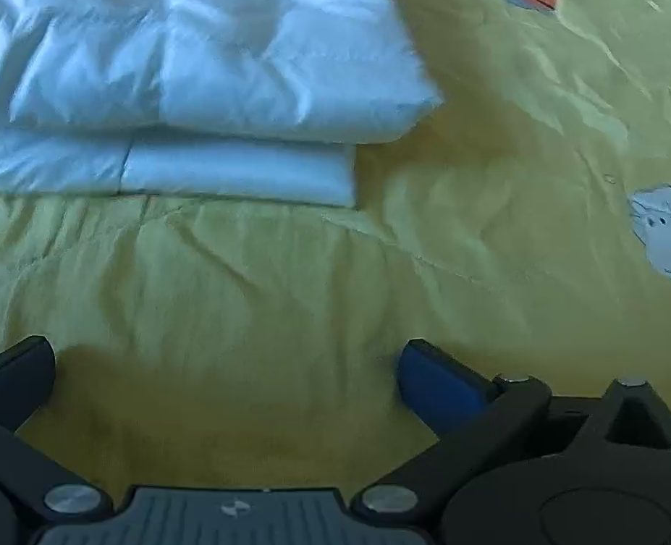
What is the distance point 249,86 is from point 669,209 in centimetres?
19.9

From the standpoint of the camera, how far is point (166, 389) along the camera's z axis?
0.471 ft

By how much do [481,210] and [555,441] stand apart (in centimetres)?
12.4

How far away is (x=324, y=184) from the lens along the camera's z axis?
17.9 cm

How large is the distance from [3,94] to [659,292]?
0.793ft

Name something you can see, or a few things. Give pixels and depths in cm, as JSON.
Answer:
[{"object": "yellow bedspread", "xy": [530, 93], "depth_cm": 25.1}]

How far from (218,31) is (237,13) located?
1.3cm

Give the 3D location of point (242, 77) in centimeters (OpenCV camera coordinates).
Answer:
(-2.5, -5.5, 14.3)

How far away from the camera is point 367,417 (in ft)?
0.49

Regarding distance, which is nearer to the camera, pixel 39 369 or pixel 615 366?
pixel 39 369

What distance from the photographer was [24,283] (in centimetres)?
15.3

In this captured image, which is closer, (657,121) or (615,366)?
(615,366)

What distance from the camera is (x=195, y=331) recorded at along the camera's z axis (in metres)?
0.15

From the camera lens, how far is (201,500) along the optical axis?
2.34 inches

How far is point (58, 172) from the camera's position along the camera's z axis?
0.16 meters

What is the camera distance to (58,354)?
0.14 m

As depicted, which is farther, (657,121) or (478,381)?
(657,121)

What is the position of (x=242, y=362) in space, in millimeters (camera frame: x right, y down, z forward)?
(-26, 26, 152)
